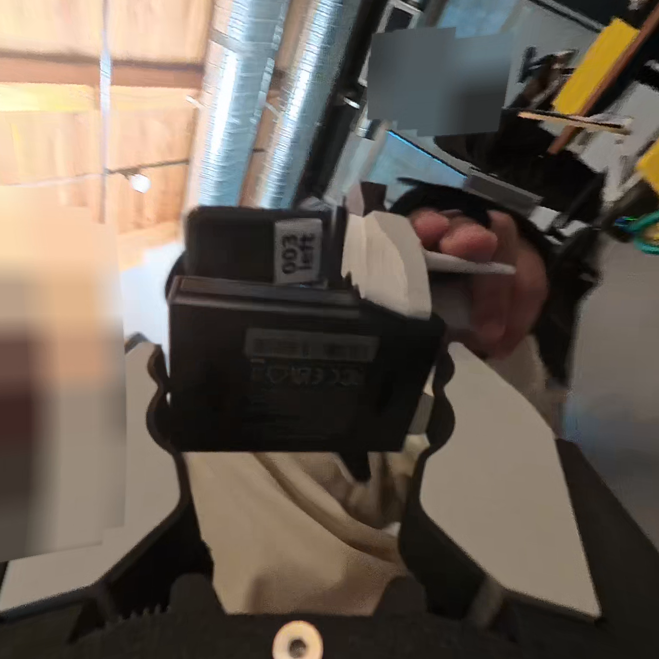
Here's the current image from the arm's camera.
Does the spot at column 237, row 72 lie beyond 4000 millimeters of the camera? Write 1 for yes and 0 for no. 0
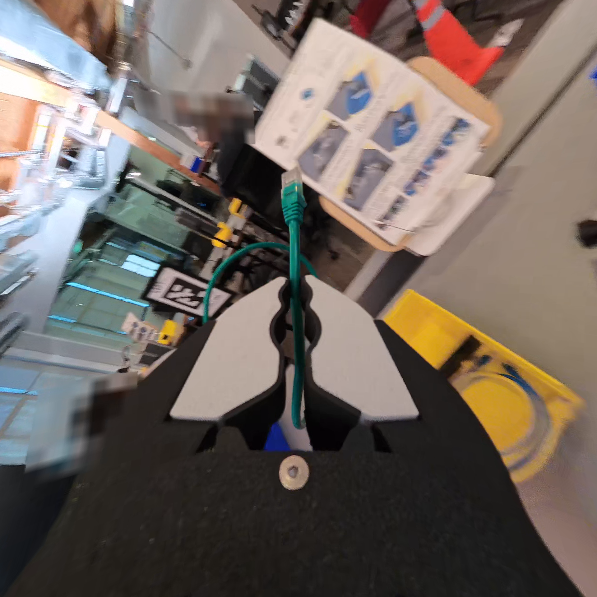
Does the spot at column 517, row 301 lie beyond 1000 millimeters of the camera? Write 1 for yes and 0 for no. 0
